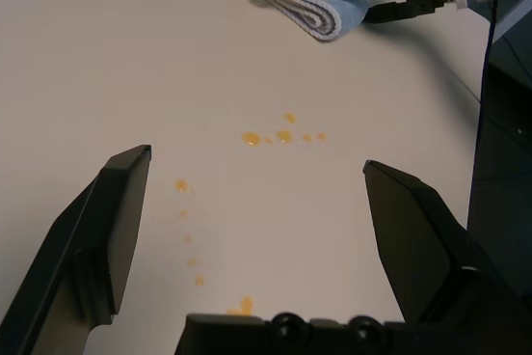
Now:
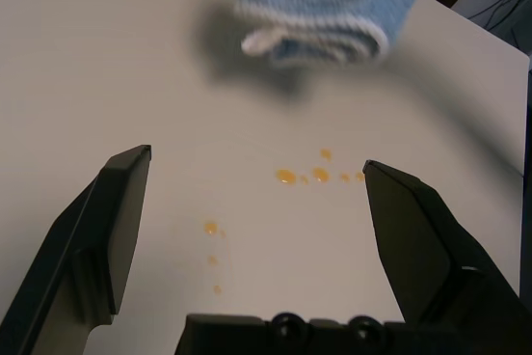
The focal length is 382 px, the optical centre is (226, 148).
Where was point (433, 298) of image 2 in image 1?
on the gripper
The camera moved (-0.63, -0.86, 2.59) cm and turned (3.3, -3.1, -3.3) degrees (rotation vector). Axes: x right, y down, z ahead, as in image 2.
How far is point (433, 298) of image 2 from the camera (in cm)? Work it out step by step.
In image 1: it moves with the camera, so can't triangulate
Depth by eye ≈ 8.4 cm
